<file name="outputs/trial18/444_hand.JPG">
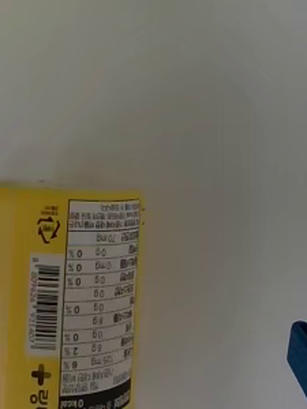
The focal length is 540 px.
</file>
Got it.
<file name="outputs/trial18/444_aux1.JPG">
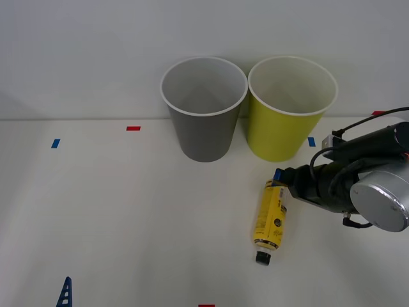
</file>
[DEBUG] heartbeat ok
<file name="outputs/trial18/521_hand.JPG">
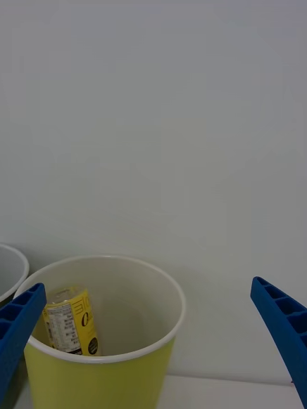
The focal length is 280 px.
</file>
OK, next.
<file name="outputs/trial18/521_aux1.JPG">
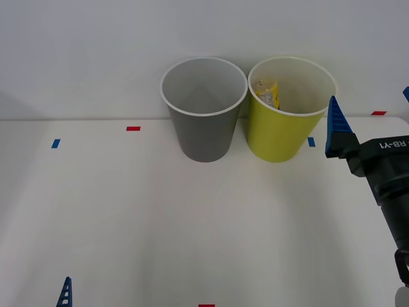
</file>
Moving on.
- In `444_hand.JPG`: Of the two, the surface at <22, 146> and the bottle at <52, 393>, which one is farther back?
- Of the surface at <22, 146> and the bottle at <52, 393>, the camera is farther from the surface at <22, 146>.
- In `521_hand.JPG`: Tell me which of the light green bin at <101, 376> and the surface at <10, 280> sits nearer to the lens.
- Between the light green bin at <101, 376> and the surface at <10, 280>, the one closer to the camera is the light green bin at <101, 376>.
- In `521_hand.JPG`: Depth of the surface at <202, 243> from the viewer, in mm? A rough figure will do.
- In camera coordinates, the surface at <202, 243> has a depth of 438 mm.
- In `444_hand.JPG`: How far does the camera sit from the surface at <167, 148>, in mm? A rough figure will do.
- The scene depth at the surface at <167, 148> is 226 mm.
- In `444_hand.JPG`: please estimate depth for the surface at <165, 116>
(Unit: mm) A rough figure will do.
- The camera's distance to the surface at <165, 116> comes out to 225 mm.
